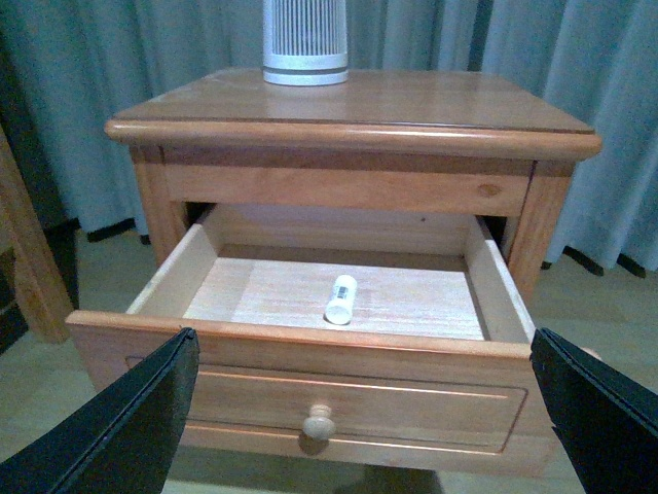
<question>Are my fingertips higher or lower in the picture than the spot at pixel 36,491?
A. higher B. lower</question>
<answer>A</answer>
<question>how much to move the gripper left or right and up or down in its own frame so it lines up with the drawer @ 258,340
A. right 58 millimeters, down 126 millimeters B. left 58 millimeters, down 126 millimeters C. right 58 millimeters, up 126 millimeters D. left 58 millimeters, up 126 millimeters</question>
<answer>B</answer>
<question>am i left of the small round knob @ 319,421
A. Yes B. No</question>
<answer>B</answer>
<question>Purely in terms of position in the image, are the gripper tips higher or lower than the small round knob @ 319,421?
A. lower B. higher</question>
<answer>B</answer>
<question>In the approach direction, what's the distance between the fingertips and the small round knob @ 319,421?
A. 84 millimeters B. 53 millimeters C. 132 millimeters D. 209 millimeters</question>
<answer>C</answer>
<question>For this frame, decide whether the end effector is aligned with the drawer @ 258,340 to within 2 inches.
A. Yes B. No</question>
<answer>B</answer>
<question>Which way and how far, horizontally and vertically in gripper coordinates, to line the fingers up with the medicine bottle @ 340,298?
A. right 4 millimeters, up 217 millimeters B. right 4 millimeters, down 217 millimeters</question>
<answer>B</answer>
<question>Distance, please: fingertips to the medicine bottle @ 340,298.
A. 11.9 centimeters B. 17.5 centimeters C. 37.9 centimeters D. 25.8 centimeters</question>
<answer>C</answer>
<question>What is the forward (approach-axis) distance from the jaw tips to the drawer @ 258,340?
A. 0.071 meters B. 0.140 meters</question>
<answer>B</answer>
